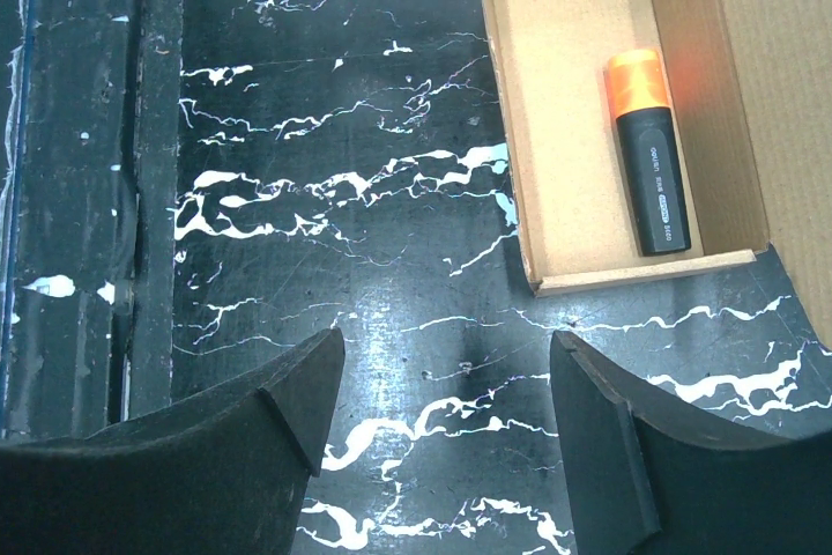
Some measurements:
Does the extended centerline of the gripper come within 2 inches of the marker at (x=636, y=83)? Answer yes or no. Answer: No
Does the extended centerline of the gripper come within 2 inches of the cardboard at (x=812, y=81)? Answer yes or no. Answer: No
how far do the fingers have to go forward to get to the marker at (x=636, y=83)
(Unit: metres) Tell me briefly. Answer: The along-axis distance from the fingertips to the marker at (x=636, y=83) works out to 0.156 metres.
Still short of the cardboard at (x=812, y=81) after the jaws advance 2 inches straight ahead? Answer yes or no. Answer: Yes
